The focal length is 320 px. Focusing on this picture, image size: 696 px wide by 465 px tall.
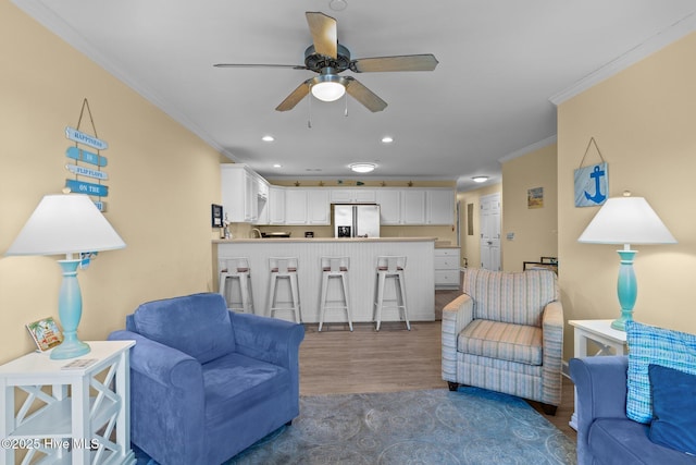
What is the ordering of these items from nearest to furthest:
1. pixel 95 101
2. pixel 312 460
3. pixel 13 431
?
pixel 13 431 → pixel 312 460 → pixel 95 101

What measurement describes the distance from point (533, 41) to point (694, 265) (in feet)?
5.43

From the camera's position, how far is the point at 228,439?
5.49 ft

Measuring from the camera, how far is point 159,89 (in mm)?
2721

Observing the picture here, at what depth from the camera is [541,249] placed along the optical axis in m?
4.44

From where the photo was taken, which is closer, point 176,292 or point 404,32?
point 404,32

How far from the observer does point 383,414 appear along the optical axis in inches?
88.3

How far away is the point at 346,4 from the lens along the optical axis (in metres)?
1.70

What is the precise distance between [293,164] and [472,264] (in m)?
6.19

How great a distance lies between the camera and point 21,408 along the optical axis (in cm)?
154

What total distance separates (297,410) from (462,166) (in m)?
5.19

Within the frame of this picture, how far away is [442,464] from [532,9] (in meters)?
2.52

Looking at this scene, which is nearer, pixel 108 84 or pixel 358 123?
pixel 108 84

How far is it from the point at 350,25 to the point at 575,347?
2.56 metres

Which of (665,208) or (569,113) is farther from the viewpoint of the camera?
(569,113)

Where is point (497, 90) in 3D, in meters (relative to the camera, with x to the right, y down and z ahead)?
(1.30, -1.23, 2.79)

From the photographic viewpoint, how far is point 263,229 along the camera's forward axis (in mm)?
7176

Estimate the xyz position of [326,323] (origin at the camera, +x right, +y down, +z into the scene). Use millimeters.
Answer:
(-298, 1285, 4523)

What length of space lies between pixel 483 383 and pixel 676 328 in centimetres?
123

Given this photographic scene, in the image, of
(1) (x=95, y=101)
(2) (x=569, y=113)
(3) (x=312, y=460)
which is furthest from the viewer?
(2) (x=569, y=113)

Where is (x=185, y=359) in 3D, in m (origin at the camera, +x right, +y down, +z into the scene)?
(-0.78, 0.61, 1.55)

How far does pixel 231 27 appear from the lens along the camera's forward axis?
6.20ft

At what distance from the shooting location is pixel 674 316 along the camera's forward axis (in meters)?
2.00
